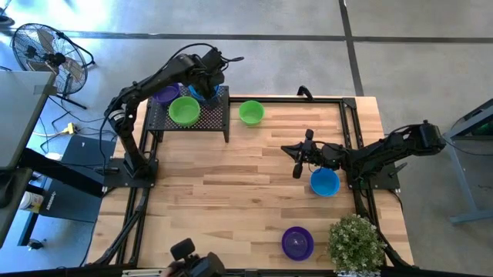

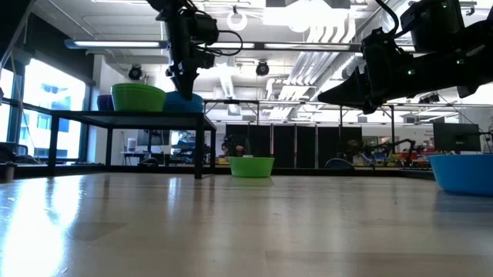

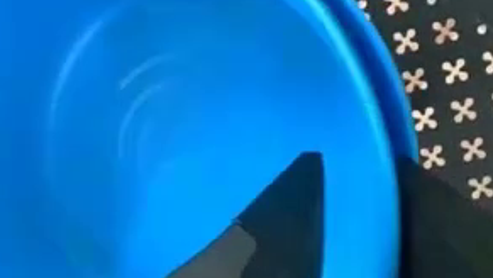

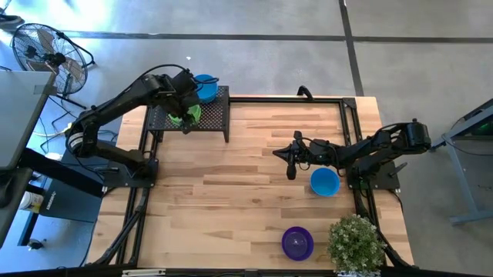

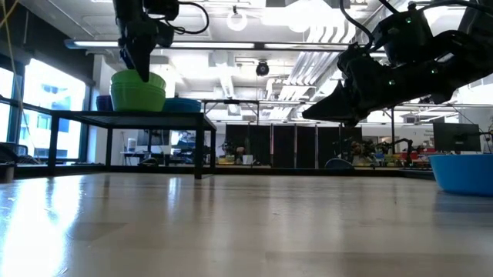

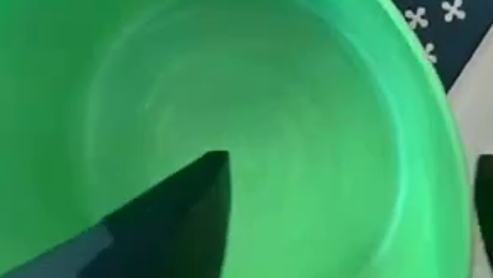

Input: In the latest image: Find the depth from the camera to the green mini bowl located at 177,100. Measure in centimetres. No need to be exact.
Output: 17
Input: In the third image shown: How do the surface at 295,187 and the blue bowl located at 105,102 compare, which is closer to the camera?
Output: surface at 295,187
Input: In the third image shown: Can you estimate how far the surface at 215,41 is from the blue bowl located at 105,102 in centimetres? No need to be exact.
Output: 4
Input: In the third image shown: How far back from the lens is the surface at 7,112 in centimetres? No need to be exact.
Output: 15
